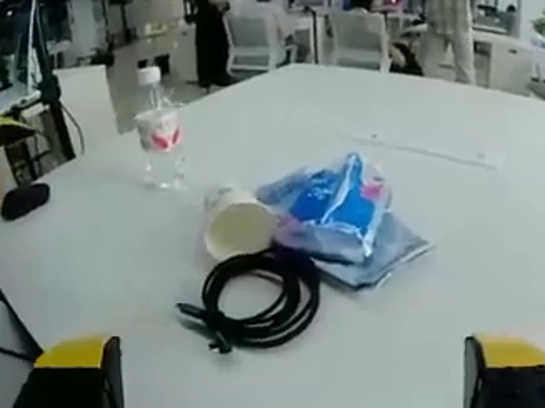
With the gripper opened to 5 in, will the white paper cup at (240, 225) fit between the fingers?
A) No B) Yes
B)
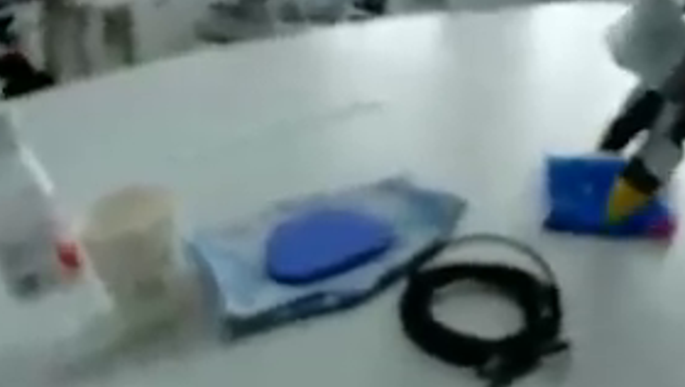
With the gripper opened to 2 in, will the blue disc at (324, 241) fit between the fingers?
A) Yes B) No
B)
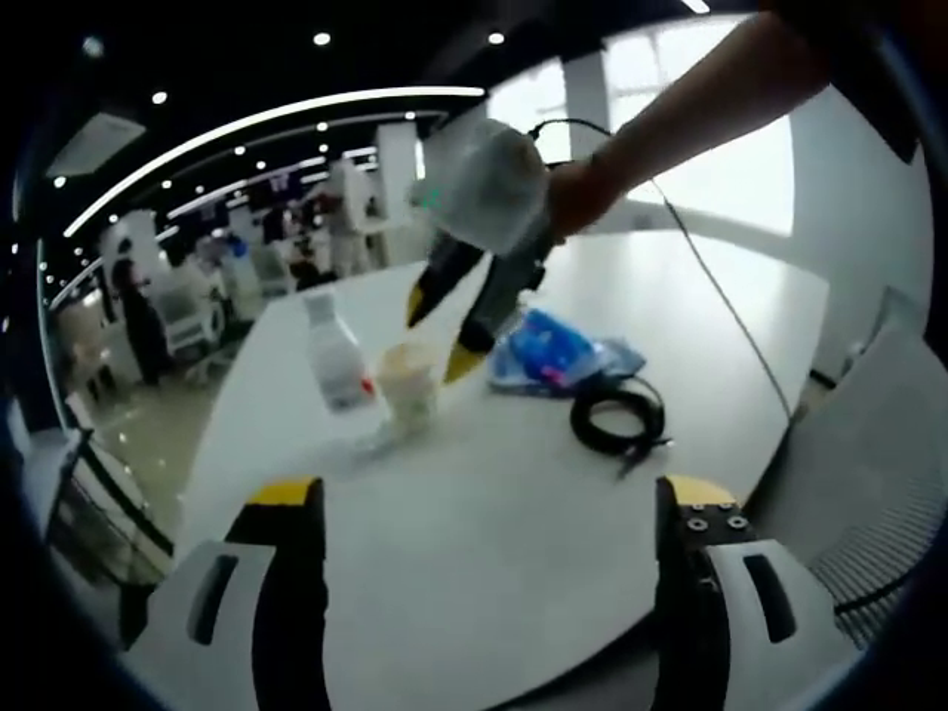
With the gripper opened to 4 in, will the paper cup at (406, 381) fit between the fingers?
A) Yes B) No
A)
